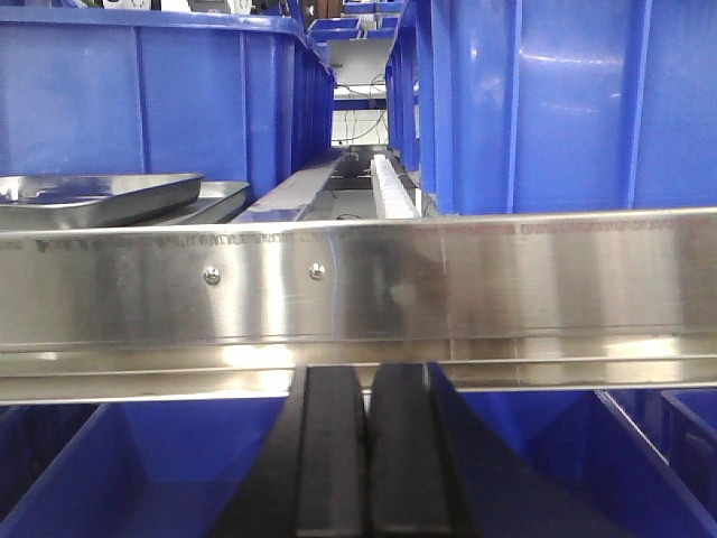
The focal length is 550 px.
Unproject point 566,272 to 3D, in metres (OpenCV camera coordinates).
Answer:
(0.105, 0.011, 0.281)

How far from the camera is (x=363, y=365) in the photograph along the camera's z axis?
0.291 meters

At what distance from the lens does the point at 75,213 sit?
295 millimetres

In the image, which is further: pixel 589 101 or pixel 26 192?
pixel 26 192

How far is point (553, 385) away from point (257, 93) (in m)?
0.383

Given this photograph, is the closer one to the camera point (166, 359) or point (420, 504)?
point (420, 504)

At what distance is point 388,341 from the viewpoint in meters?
0.290

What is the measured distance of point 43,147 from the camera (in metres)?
0.534

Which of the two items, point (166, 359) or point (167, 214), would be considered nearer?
point (166, 359)

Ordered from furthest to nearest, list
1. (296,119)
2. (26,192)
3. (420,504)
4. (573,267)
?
(296,119) → (26,192) → (573,267) → (420,504)

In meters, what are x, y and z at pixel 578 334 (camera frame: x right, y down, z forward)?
(0.114, 0.043, 0.288)

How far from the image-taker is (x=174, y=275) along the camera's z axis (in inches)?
11.35

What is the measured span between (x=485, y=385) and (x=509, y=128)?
5.49 inches

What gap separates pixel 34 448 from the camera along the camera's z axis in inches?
32.55

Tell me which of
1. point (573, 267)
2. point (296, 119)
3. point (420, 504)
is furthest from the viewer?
point (296, 119)

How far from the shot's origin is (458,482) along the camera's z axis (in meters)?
0.073

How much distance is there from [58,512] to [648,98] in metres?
0.791

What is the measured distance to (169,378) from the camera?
30.2 centimetres

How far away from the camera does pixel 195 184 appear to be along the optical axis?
17.44 inches

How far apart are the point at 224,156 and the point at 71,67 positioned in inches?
6.13

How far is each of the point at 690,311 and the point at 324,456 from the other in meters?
0.261

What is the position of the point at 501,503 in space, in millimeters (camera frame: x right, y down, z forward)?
(17, 30, 67)

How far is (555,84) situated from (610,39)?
0.036 m
